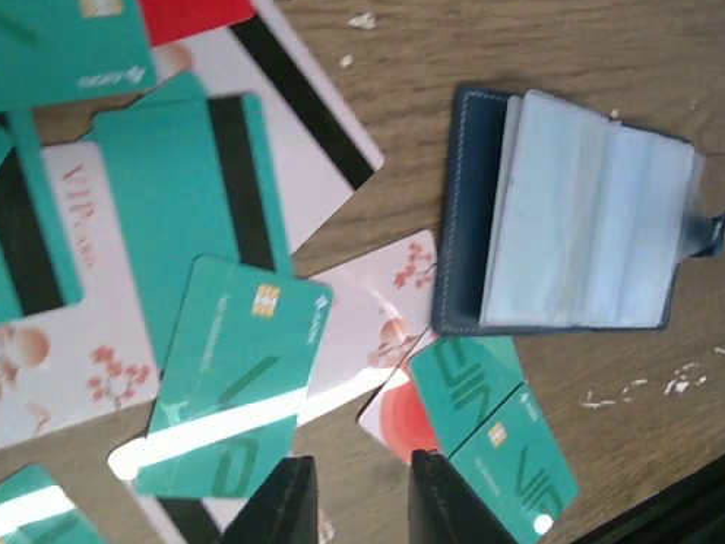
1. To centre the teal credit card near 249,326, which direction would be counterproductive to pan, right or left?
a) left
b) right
b
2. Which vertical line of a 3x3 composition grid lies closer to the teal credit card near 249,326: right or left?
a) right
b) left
b
